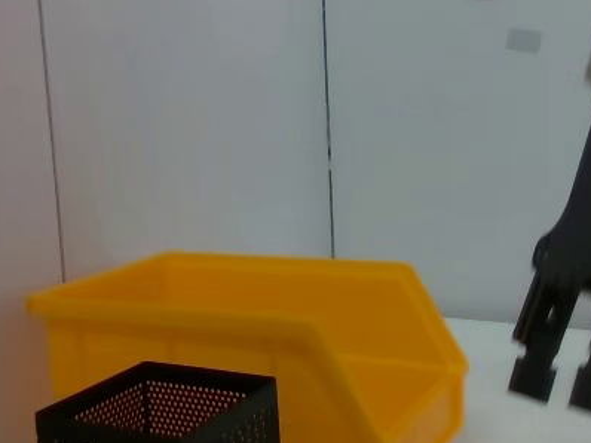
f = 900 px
estimated depth of point column 132, row 287 (metres) = 0.587
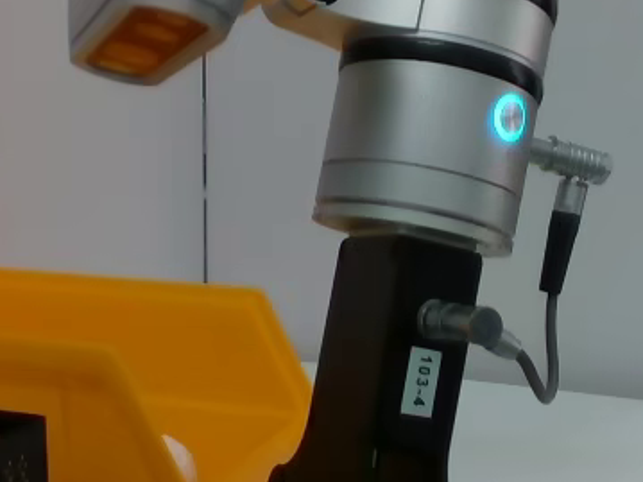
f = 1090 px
estimated depth of point column 156, row 172 (metres) = 0.862
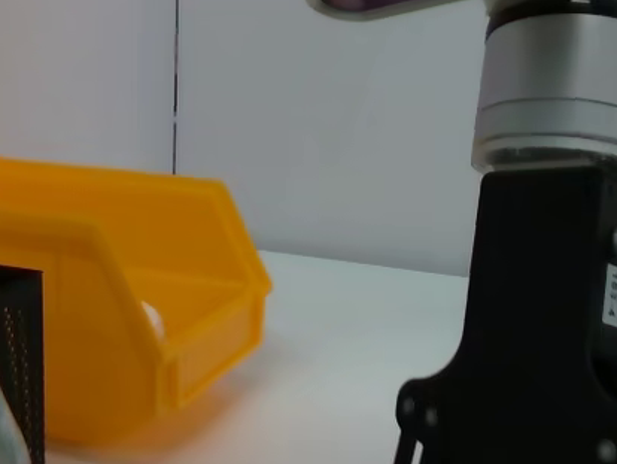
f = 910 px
estimated depth of point column 513, row 315 (metres) = 0.253
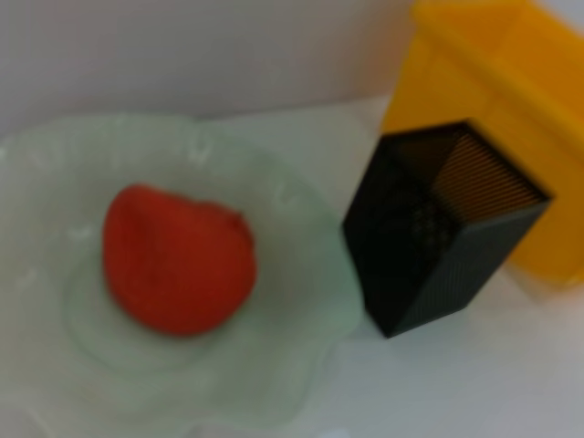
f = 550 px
estimated depth of point column 213, row 97 (metres) = 0.441
